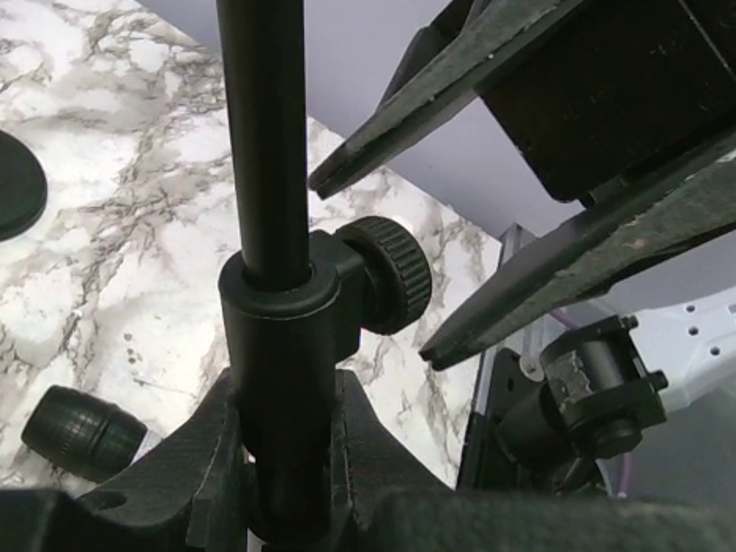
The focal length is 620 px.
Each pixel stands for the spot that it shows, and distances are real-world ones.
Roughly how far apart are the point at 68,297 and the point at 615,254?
1.293 feet

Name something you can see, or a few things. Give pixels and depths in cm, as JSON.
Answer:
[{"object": "knob", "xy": [388, 259], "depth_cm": 10.8}]

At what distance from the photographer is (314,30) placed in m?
0.670

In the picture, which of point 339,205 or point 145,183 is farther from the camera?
point 339,205

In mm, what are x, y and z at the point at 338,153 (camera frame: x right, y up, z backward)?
(-6, 22, -115)

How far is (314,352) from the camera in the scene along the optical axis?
9.8 cm

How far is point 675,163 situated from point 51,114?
1.701 ft

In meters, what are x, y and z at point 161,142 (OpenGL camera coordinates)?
(-0.189, 0.122, -0.557)

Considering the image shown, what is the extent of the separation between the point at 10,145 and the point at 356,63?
37.1 centimetres

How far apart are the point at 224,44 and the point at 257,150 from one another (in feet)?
0.044

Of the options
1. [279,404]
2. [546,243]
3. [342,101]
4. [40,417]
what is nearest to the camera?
[279,404]

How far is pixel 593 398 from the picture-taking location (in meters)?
0.438

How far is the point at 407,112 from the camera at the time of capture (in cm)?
11.3

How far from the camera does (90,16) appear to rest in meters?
0.616

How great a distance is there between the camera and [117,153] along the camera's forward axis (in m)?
0.521

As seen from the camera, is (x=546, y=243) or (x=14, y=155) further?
(x=14, y=155)

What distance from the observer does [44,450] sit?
1.062 ft

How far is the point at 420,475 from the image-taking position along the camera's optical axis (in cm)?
8.4
